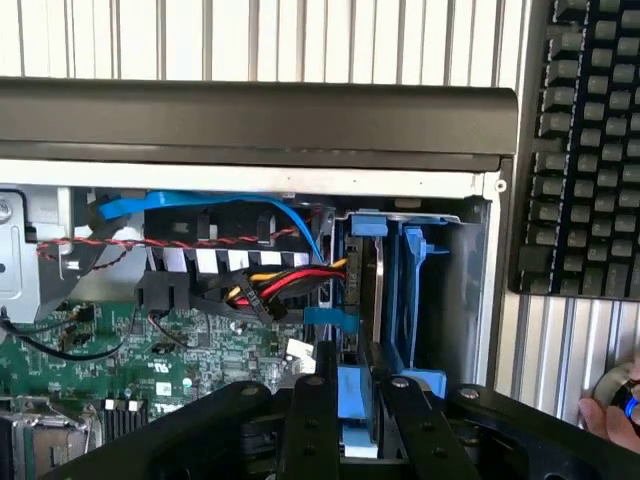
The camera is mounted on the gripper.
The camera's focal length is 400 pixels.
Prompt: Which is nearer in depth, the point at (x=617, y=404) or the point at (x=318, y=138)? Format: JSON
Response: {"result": "point at (x=318, y=138)"}

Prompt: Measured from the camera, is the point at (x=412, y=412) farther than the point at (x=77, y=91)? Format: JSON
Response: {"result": false}

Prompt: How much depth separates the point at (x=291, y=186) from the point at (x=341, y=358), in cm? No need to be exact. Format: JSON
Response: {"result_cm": 3}

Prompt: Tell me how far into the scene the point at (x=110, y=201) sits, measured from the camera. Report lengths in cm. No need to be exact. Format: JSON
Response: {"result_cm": 20}

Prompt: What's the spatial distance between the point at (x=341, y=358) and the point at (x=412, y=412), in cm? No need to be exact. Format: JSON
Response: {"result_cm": 11}

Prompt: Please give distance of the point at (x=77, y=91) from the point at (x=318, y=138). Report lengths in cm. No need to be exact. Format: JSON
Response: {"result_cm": 11}

